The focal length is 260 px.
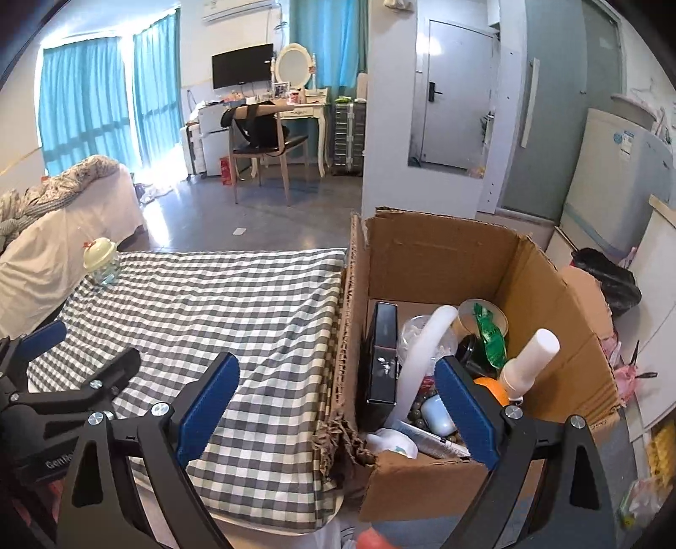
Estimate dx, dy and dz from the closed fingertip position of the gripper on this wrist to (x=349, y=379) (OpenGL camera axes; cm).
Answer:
(0.6, -2.3, -2.7)

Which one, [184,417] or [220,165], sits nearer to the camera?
[184,417]

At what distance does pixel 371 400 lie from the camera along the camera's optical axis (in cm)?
19.8

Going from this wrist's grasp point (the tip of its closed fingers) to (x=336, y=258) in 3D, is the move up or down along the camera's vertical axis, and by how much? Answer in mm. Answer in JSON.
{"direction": "up", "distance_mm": 72}

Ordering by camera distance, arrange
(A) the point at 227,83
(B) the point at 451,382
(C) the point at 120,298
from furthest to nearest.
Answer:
1. (A) the point at 227,83
2. (C) the point at 120,298
3. (B) the point at 451,382

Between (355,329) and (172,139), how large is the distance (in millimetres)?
3757

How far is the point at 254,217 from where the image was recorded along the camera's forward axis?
65.47 inches

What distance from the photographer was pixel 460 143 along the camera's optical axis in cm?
101.7

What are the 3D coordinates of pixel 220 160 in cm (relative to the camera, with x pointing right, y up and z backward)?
(-110.7, 116.2, -208.7)

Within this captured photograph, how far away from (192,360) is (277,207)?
1.64 metres

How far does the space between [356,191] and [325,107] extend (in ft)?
2.76

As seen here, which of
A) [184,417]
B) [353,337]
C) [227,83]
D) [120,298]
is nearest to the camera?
[184,417]

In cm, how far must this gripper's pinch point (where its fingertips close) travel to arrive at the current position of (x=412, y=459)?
6.9

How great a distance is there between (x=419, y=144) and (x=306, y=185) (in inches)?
48.14

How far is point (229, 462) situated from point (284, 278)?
249 millimetres

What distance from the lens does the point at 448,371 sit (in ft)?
0.32

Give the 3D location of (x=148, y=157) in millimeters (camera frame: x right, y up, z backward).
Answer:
(-2742, 1829, -2710)

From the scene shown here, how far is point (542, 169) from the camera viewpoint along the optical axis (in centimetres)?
98.3

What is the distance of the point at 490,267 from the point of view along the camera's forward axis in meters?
0.34

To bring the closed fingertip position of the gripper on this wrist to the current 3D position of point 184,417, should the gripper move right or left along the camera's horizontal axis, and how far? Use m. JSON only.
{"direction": "left", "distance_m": 0.048}

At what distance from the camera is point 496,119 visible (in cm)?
88.7

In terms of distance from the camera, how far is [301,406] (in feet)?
0.72

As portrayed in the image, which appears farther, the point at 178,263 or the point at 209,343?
the point at 178,263

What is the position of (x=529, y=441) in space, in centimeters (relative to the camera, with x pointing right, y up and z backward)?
(5.5, -4.6, -4.9)

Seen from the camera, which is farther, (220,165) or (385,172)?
(220,165)

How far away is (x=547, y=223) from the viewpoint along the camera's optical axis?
1162 mm

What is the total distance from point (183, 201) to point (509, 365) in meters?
2.53
